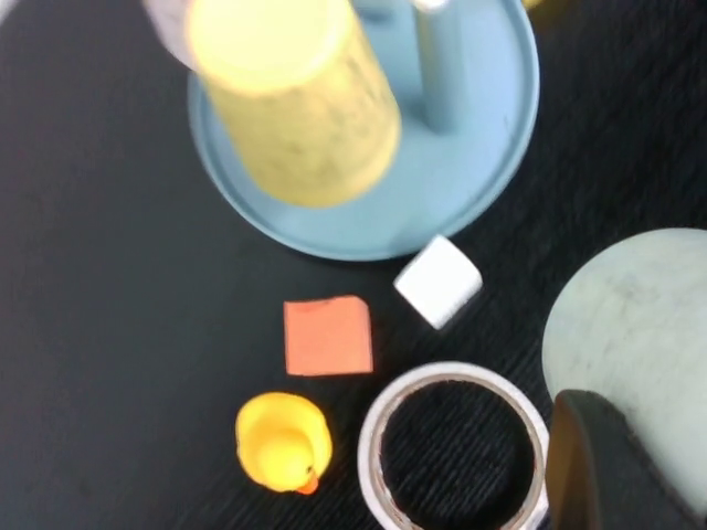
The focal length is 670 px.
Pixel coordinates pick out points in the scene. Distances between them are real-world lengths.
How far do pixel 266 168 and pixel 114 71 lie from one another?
19.0 centimetres

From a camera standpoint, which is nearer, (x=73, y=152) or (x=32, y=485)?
(x=32, y=485)

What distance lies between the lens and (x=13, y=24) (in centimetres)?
44.7

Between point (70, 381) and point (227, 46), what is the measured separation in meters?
0.23

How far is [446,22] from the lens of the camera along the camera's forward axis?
0.873 feet

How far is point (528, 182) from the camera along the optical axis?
0.37 m

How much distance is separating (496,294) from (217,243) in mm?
160

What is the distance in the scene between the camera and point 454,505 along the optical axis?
1.084 feet

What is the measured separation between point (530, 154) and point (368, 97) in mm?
136

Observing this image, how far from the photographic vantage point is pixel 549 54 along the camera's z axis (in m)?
0.39

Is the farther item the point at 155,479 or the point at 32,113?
the point at 32,113

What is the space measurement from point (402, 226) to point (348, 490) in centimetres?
14.2

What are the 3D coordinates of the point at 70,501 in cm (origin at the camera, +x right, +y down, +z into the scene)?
(-15.3, 12.4, 36.3)

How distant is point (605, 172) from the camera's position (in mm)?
363

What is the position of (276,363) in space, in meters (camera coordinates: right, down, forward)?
(-0.043, 0.050, 0.365)

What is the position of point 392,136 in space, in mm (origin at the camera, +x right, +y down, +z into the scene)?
(17, -62, 308)

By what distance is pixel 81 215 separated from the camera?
406mm

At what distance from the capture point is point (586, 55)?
0.38m

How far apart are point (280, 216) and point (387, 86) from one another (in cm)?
11.6

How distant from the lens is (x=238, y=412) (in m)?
0.36

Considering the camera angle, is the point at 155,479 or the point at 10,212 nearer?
the point at 155,479
